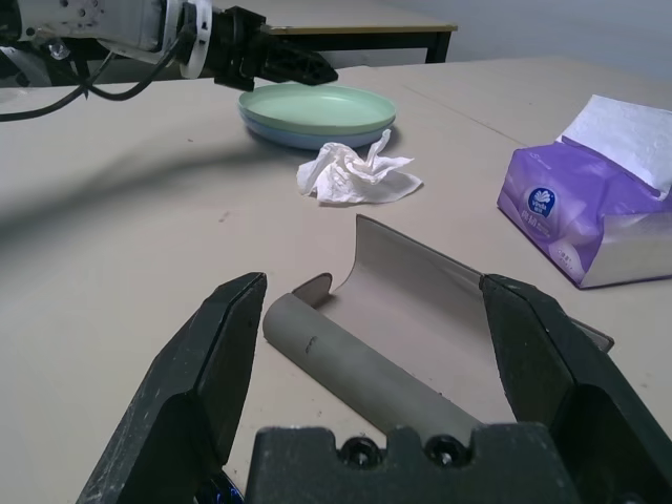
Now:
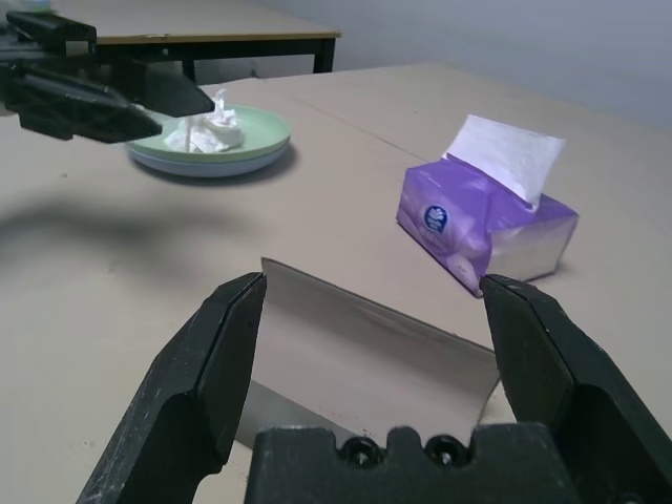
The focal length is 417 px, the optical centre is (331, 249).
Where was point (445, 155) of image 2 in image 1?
[560, 138]
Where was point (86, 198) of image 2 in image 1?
[204, 160]
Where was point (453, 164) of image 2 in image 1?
[568, 147]
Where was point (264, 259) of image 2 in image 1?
[359, 217]
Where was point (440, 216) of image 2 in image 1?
[546, 199]
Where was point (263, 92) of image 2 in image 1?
[372, 79]
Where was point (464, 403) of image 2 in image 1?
hidden
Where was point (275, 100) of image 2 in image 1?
[384, 86]
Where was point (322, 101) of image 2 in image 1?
[431, 89]
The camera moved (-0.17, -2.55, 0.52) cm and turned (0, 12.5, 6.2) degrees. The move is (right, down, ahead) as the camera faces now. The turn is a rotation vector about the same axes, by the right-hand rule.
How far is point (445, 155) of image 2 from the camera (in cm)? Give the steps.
Match in image 1: (560, 138)
Lens distortion: small
With the camera's turn undone = (560, 138) rotated by (0, -12.5, -6.2) degrees = (441, 130)
Shift in y = 130 − 155 = -25 px
Pixels from centre = 130 − 249 = -119 px
Depth = (focal length × move down − pixels from centre × move ahead) / shift = (417 × (-2.55) − (-119) × 0.52) / (-25) = (-1063.35 − (-61.88)) / (-25) = -1001.47 / (-25) = 40.1 cm
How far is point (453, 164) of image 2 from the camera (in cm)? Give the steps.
Match in image 1: (568, 147)
Lens distortion: small
With the camera's turn undone = (568, 147) rotated by (0, -12.5, -6.2) degrees = (449, 138)
Shift in y = 138 − 164 = -26 px
Pixels from centre = 138 − 249 = -111 px
Depth = (focal length × move down − pixels from centre × move ahead) / shift = (417 × (-2.55) − (-111) × 0.52) / (-26) = (-1063.35 − (-57.72)) / (-26) = -1005.63 / (-26) = 38.7 cm
